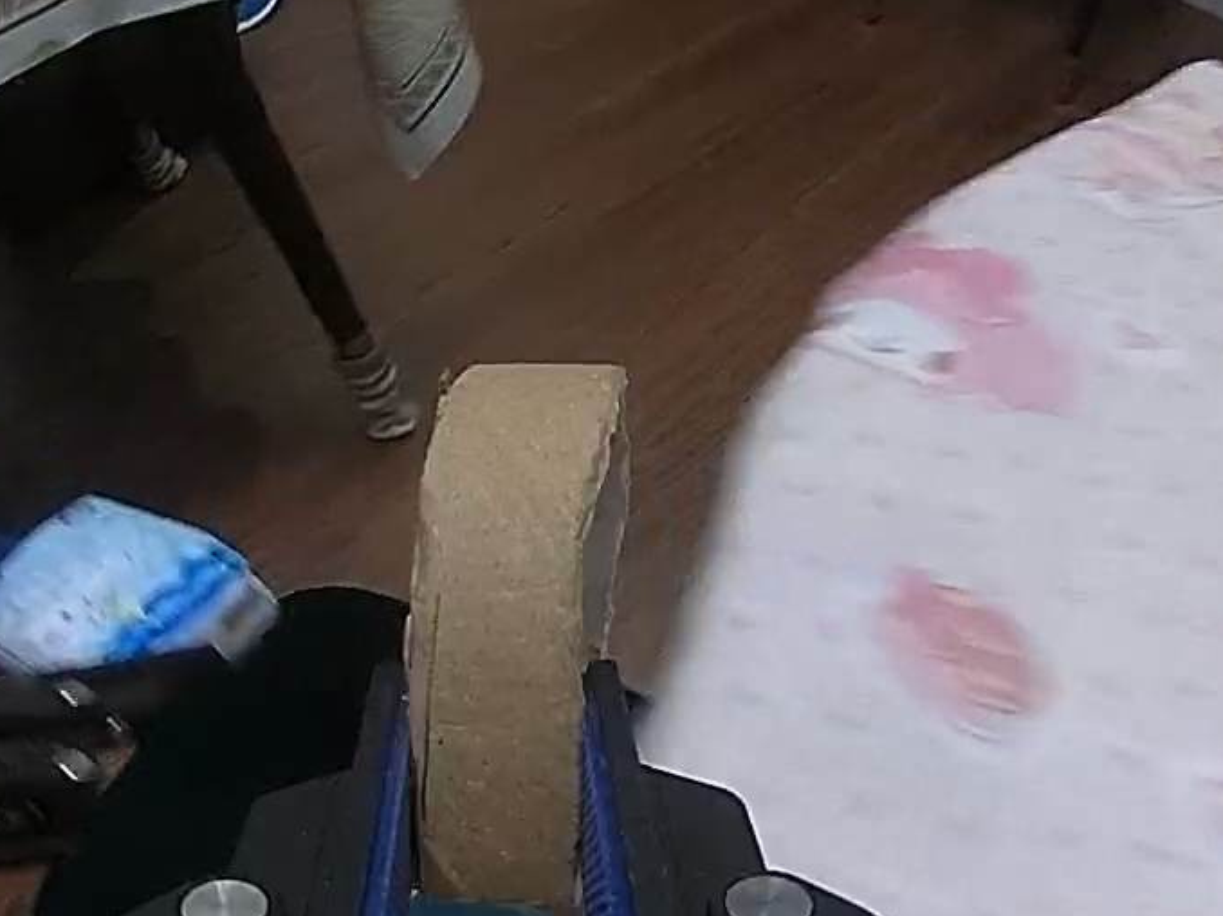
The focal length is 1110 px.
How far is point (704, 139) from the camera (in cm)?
118.7
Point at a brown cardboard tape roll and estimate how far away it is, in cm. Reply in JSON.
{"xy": [520, 512], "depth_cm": 11.4}
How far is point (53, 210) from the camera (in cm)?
122.6
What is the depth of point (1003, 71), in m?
1.238
